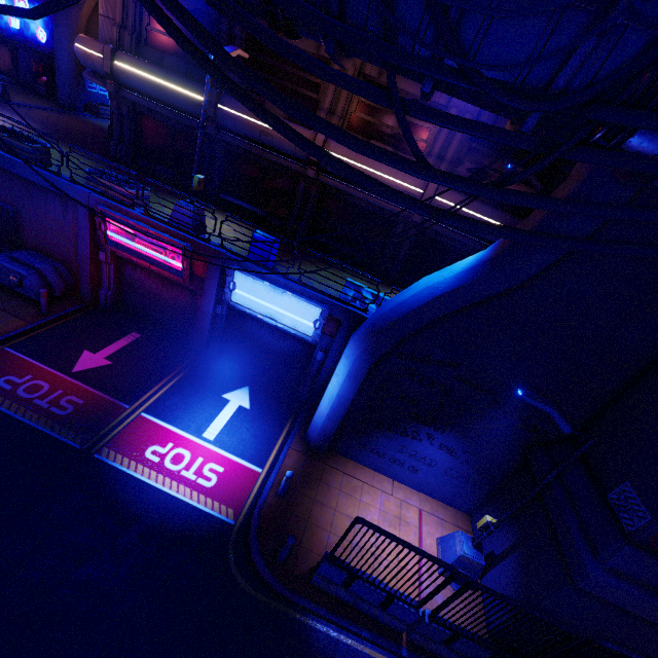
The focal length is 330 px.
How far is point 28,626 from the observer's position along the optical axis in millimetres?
6207

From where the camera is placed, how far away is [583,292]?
25.3 ft

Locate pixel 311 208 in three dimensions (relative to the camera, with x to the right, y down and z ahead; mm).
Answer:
(-871, -5846, 15922)

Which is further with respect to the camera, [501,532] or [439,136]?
[439,136]

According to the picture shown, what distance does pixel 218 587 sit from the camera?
7.67 m

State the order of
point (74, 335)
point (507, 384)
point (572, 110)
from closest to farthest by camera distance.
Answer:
point (572, 110), point (507, 384), point (74, 335)

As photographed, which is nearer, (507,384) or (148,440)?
(507,384)

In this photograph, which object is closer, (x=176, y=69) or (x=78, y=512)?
(x=78, y=512)

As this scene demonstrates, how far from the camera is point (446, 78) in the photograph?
416 centimetres

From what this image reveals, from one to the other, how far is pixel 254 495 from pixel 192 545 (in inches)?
79.5

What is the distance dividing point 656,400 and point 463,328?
442 cm

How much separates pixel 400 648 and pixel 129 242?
14.5 meters

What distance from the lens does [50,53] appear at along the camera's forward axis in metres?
22.3

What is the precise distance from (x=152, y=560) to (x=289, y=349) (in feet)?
25.6

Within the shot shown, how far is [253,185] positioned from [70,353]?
1085cm

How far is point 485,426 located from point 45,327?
1571 centimetres

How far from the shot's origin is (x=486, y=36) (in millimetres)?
4102

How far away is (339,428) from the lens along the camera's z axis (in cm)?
1130

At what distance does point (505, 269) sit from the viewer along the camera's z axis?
760 centimetres

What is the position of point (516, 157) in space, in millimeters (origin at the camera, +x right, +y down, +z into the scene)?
(7699, -7024, 13500)

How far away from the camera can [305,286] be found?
11.3 metres

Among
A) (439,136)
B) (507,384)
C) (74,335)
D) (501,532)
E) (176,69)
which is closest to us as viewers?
(507,384)

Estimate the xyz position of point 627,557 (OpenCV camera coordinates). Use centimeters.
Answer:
(612, 469, 674)
